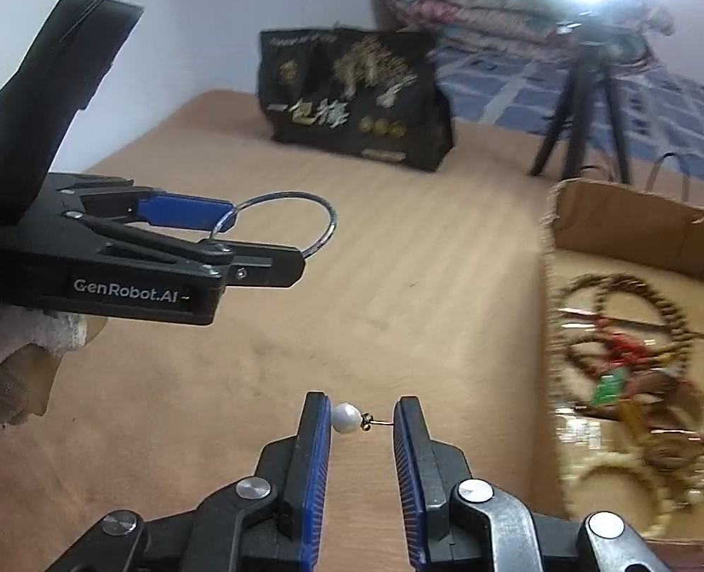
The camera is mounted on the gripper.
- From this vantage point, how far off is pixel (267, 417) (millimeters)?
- 234 mm
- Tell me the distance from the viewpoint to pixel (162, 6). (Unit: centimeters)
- 54.4 cm
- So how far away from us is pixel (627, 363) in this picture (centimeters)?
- 22.3 cm
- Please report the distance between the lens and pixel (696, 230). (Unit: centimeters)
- 26.7 cm
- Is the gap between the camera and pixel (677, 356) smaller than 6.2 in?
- no
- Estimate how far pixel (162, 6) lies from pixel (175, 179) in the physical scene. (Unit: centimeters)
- 34.0 cm
